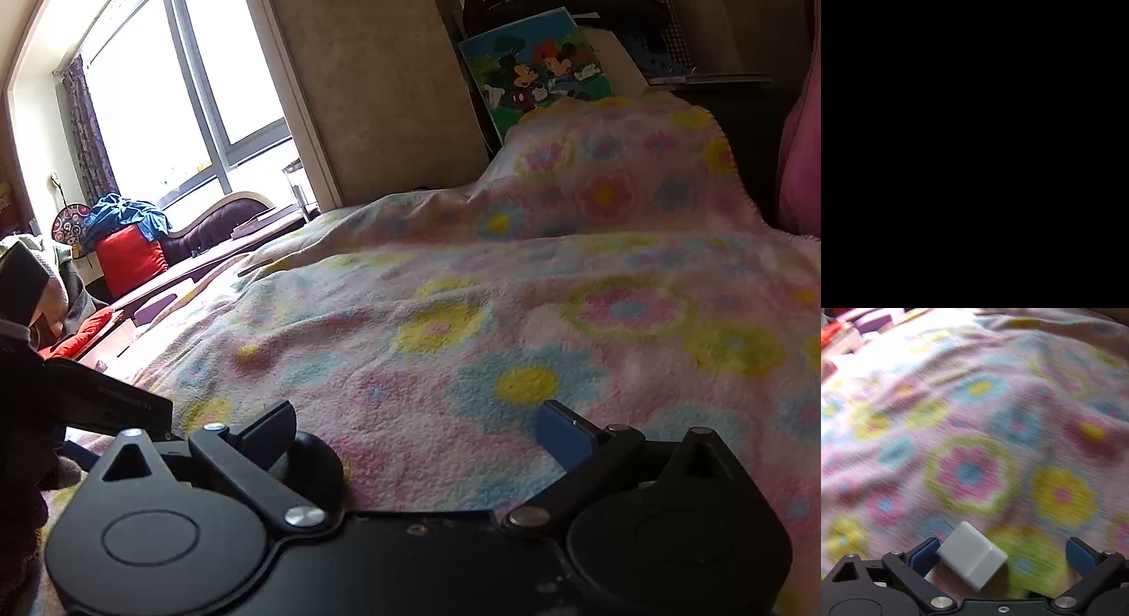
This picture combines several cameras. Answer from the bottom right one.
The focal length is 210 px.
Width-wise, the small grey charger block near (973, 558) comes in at 0.037 m.
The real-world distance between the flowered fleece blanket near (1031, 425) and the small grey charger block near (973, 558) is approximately 0.127 m.
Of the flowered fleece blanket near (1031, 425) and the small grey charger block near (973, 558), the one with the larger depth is the flowered fleece blanket.
